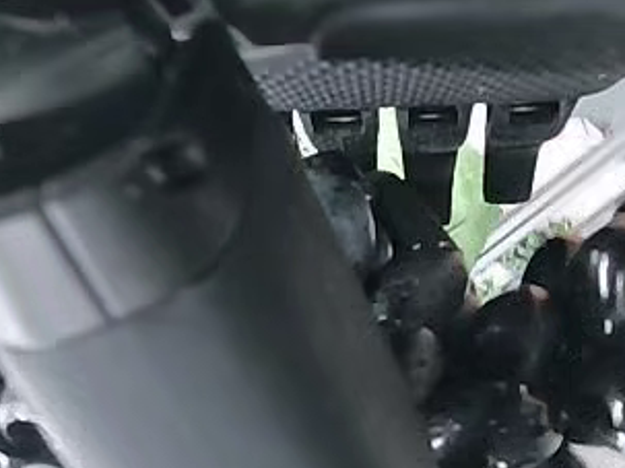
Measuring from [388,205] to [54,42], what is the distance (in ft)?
0.346

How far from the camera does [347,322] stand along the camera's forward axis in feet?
0.218

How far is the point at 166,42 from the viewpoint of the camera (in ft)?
0.178

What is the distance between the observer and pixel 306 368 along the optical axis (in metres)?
0.061

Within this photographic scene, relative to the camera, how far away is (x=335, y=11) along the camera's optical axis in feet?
0.188

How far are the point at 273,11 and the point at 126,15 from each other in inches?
0.48

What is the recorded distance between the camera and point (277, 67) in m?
0.083

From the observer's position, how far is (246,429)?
0.059 metres

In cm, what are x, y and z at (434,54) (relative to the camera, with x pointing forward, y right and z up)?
(6.5, 1.3, 1.8)

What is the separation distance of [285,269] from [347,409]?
17mm

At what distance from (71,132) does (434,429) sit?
91 millimetres

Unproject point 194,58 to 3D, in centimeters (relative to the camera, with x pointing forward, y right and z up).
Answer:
(5.5, -1.0, 1.5)

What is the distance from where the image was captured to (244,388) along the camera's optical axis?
0.058 metres

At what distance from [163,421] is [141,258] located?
17 mm

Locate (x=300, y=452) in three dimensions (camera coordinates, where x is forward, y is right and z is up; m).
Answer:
(0.061, -0.001, -0.022)

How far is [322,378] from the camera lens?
62 millimetres

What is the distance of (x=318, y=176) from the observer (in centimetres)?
14.4
